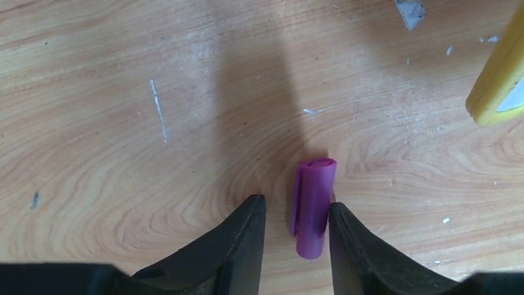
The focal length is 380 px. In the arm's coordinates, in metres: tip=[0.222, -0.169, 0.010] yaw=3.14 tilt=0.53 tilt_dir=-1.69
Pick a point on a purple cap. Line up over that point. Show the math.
Purple cap: pixel (315, 172)
Spot straight below the gripper: (296, 207)
Gap right in the picture ~ 0.007 m
Gap up in the picture ~ 0.018 m
Picture right, in the arm's axes = (cos(yaw), sin(yaw)) = (cos(3.14), sin(3.14)) = (-1.000, 0.002)
Picture up, in the arm's axes = (-sin(yaw), cos(yaw)) = (-0.002, -1.000)
Move = gap right * picture right + gap up * picture up = 0.007 * (-1.000, 0.002) + 0.018 * (-0.002, -1.000) = (-0.007, -0.018) m
Target = tip + move = (0.222, -0.169) + (-0.007, -0.018) = (0.215, -0.187) m
Length of the move = sqrt((-0.007)**2 + (-0.018)**2) = 0.019 m
Lined up to begin with (within 0.02 m)? 0.019 < 0.02, so yes
